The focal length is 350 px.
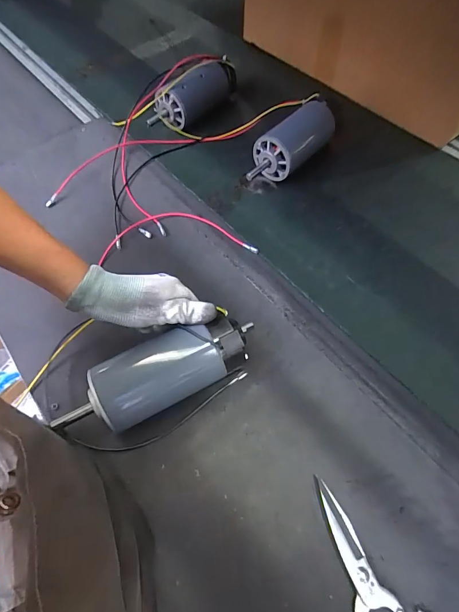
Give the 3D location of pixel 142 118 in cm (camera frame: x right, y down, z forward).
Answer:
(-16.3, -35.1, 63.9)

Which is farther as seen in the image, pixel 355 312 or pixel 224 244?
pixel 224 244

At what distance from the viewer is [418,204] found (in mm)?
565

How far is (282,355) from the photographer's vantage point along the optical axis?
0.430m

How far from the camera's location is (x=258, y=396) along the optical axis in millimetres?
408

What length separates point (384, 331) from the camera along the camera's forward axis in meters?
0.441

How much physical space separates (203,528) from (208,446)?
2.98 inches

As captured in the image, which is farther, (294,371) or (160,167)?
(160,167)

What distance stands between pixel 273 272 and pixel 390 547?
0.334 m

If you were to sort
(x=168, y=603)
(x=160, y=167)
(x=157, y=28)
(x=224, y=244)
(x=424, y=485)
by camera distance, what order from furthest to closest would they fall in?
(x=157, y=28) > (x=160, y=167) > (x=224, y=244) > (x=424, y=485) > (x=168, y=603)

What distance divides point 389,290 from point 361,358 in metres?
0.114

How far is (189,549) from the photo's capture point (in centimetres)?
33.8

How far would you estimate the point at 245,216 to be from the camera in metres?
0.562

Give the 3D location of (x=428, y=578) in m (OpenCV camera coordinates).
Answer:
(0.182, 0.249, 0.323)

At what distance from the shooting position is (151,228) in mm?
534

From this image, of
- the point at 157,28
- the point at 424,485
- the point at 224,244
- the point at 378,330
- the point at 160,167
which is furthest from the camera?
the point at 157,28

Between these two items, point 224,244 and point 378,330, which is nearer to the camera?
point 378,330

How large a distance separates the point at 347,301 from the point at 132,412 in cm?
30.6

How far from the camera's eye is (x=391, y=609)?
305 millimetres

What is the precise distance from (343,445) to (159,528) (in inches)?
8.15

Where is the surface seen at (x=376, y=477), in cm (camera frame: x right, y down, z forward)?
(15.2, 17.7, 36.2)

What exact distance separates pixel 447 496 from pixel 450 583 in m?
0.071

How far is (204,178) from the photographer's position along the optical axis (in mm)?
610
